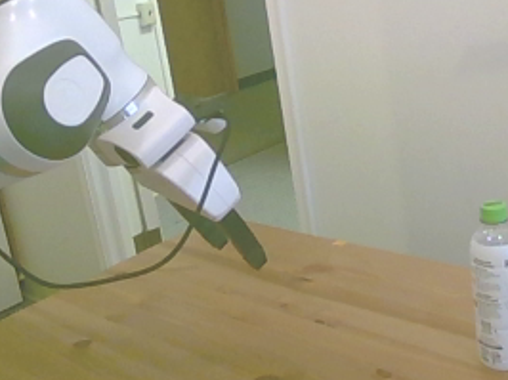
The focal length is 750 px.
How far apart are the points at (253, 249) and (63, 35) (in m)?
0.280
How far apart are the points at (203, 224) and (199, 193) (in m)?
0.168
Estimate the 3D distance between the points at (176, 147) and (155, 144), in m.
0.023
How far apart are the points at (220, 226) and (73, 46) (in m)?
0.223
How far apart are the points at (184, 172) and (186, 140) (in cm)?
3.1
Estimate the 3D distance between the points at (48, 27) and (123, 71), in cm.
7.9
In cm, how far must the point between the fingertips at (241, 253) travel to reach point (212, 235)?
4.5
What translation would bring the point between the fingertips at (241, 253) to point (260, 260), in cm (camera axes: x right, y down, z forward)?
2.5, 0.1, -4.1
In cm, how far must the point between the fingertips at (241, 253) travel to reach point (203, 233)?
5.1
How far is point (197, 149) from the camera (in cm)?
67.7
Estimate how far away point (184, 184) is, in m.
0.669
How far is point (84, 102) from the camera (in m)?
0.620
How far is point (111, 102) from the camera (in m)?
0.679
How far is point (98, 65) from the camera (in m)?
0.646
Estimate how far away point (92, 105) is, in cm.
62.6
